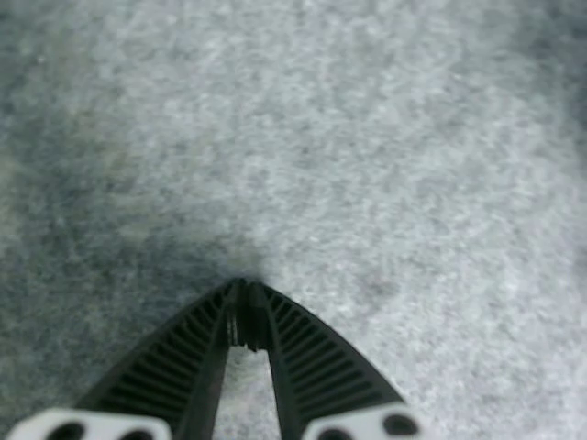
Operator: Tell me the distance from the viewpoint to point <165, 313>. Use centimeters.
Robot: 12.4
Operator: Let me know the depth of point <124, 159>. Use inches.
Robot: 4.7
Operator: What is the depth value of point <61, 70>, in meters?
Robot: 0.118
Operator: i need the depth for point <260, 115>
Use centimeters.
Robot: 11.9
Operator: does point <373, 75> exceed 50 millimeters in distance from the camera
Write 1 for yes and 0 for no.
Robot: 1
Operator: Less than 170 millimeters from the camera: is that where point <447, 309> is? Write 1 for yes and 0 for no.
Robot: 1
